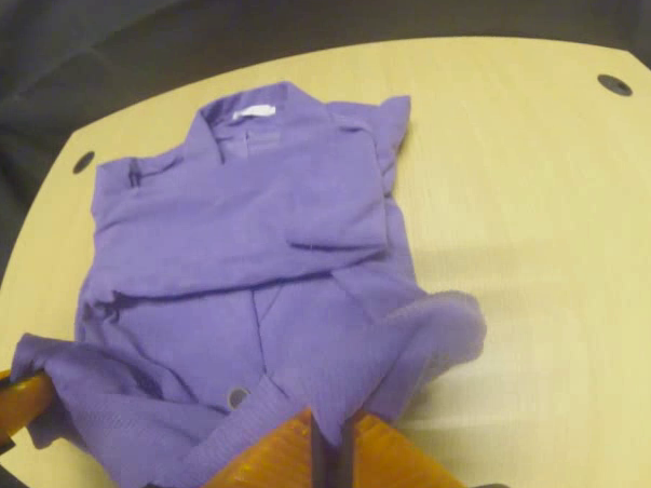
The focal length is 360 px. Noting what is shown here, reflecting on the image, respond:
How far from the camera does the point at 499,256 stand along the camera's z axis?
263 mm

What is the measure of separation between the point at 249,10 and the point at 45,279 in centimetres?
56.9

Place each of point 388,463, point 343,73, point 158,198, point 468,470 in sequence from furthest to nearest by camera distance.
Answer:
point 343,73 > point 158,198 > point 468,470 > point 388,463

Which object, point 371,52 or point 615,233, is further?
point 371,52

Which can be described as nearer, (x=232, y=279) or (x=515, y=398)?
(x=515, y=398)

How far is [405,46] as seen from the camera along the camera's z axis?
0.466 metres

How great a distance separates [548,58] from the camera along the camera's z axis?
390 mm

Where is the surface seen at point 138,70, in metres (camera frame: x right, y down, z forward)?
(-0.362, -0.384, 0.523)

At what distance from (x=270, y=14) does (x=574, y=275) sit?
1.868 feet

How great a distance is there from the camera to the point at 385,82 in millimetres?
423

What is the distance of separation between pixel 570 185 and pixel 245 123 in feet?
1.312

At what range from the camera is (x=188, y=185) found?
1.129 ft

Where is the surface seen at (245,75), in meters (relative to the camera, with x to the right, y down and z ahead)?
(-0.140, -0.335, 0.530)

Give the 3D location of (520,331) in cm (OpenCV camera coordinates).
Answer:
(14.9, 7.5, 22.7)

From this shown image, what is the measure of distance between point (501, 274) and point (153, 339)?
31.5 centimetres

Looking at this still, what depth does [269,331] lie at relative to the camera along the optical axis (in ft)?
0.889

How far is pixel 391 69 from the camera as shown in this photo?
0.438 m

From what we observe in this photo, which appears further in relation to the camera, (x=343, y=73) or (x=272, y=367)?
(x=343, y=73)

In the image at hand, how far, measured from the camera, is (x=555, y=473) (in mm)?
158

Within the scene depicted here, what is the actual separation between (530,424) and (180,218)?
0.366 m

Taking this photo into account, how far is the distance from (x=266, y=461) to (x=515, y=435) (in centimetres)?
19.8

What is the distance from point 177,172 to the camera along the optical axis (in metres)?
0.417

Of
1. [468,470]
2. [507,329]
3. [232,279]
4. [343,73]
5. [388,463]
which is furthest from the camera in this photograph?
[343,73]
